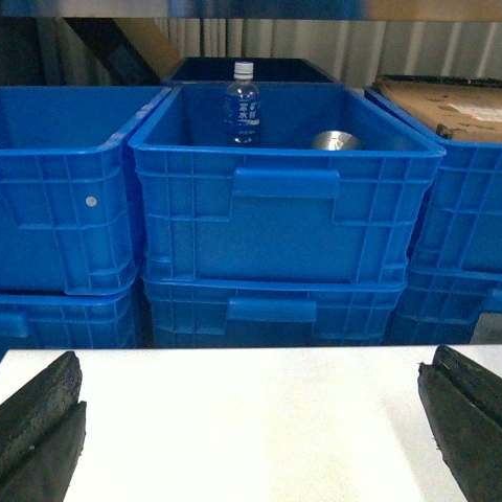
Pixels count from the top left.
gripper advance to level with the dark blue crate at (x=286, y=211) - 33.6 centimetres
tool tip to the blue box at (x=8, y=187) - 38.0 centimetres
the dark blue crate at (x=286, y=211) side-to-side offset - right: 6.5 centimetres
